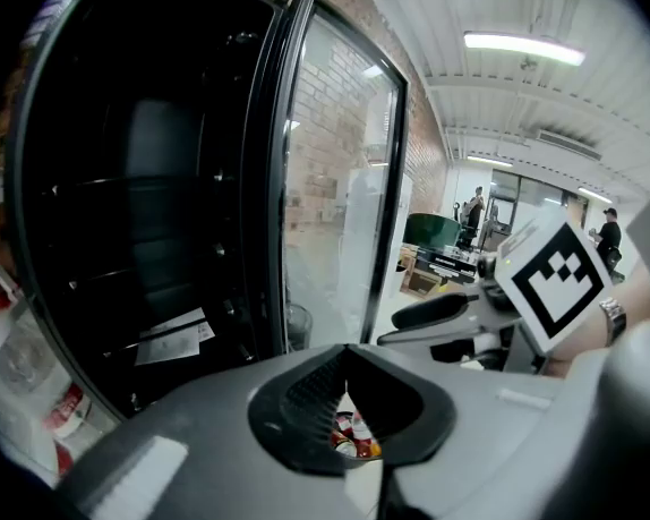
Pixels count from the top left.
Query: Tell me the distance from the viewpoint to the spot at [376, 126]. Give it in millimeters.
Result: roughly 344 mm
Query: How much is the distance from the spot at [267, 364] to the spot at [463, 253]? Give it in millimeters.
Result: roughly 1580 mm
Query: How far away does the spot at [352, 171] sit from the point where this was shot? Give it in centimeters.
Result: roughly 35.1 cm
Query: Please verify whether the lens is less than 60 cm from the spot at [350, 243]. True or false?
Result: true
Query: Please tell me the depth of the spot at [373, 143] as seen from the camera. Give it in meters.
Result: roughly 0.358 m
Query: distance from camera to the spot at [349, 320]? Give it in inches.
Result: roughly 21.4 in
